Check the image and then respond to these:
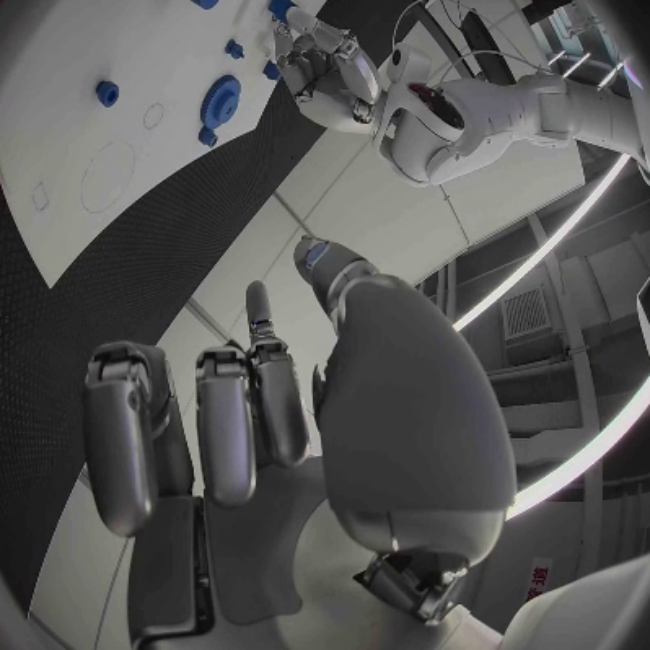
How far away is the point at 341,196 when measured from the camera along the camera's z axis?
1.292 meters

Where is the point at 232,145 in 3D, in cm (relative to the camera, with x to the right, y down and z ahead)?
(-16.7, -26.4, 33.4)

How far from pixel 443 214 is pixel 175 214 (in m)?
1.502

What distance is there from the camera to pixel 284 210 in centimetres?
123.2

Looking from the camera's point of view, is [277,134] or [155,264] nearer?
[155,264]

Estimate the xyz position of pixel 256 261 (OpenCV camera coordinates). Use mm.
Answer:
(-415, -312, 1292)

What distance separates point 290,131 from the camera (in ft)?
1.852

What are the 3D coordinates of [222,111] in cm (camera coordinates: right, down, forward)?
(-11.6, -19.9, 19.4)

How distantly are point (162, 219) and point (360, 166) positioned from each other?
1.255 m

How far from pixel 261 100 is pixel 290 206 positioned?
1037 mm

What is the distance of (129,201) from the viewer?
6.68 inches

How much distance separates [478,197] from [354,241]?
0.891 meters

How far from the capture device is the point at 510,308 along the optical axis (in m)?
2.017

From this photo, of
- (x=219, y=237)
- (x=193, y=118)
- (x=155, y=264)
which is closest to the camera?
(x=193, y=118)

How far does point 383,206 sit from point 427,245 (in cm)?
36.8

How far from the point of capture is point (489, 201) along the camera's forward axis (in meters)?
1.166

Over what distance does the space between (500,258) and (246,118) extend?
3.487 meters

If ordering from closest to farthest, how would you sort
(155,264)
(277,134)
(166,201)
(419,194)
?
(166,201) < (155,264) < (277,134) < (419,194)

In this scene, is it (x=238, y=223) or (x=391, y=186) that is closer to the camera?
(x=238, y=223)

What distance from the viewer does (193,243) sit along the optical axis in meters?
0.480

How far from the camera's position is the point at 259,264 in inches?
51.20

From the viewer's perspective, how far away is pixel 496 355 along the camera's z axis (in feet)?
7.490

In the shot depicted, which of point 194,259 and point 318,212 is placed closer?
point 194,259
